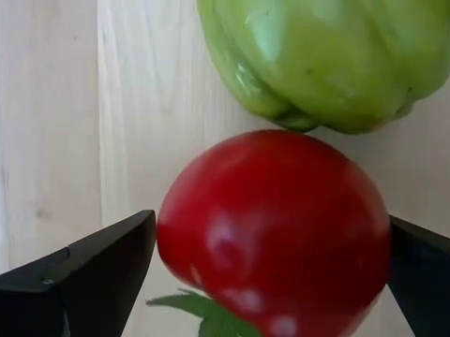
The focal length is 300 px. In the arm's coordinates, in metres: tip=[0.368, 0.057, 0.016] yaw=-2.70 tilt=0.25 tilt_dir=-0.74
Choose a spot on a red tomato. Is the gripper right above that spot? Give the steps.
Red tomato: at (274, 233)
Where the gripper would land: (266, 224)
Error right in the image ≈ 0.002 m
Error up in the image ≈ 0.009 m (measured parallel to the ground, though from here the point appears below the landing spot)
Image right, in the arm's axes = (cos(yaw), sin(yaw)) = (cos(-2.70), sin(-2.70)) = (-0.904, -0.427)
Image up, in the arm's axes = (-sin(yaw), cos(yaw)) = (0.427, -0.904)
Move = error right · image right + error up · image up = 0.002 · (-0.904, -0.427) + 0.009 · (0.427, -0.904) = (0.002, -0.009) m
Goal = tip + move = (0.368, 0.057) + (0.002, -0.009) = (0.370, 0.048) m
Distance to move = √(0.002² + (-0.009)²) = 0.009 m
Lined up (within 0.02 m)? 0.009 < 0.02, so yes
